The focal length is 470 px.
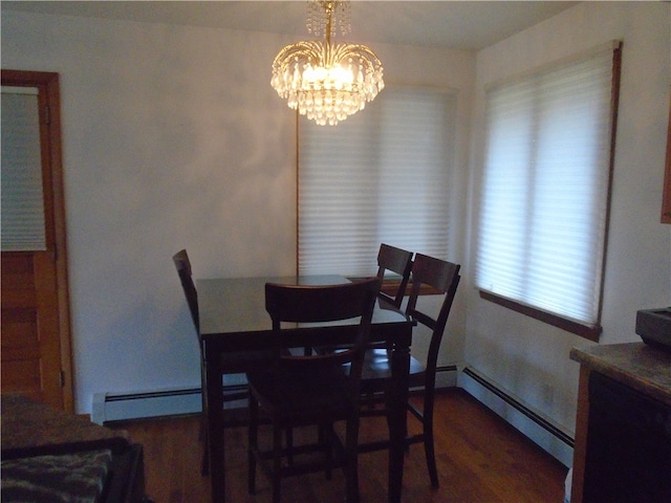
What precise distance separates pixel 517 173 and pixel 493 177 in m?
0.25

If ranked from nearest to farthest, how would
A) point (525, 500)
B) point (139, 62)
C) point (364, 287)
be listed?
point (364, 287) → point (525, 500) → point (139, 62)

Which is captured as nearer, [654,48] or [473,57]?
[654,48]

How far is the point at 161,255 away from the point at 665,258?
8.43 feet

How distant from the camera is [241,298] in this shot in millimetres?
2361

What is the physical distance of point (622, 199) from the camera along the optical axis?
2.12 metres

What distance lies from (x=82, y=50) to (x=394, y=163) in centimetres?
196

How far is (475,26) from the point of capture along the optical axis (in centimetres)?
271

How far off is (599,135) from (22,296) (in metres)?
3.20

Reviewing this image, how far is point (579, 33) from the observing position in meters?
2.35

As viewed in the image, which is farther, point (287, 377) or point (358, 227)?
point (358, 227)

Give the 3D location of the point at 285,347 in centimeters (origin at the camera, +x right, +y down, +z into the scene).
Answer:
(-20, 39, 191)

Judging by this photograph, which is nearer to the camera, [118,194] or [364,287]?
[364,287]

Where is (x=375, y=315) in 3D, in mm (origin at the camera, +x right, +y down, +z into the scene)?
(177, 283, 2082)

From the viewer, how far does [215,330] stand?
1.80 meters

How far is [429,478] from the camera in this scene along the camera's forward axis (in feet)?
7.78

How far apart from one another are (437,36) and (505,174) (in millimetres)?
940

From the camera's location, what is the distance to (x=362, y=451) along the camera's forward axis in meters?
2.06

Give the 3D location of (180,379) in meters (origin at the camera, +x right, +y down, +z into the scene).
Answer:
(-0.97, 0.81, 2.97)

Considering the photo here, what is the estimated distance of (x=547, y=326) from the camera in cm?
257

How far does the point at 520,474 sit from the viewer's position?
94.1 inches

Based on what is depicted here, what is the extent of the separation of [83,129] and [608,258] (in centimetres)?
284

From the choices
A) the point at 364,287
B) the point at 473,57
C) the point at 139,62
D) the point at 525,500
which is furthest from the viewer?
the point at 473,57
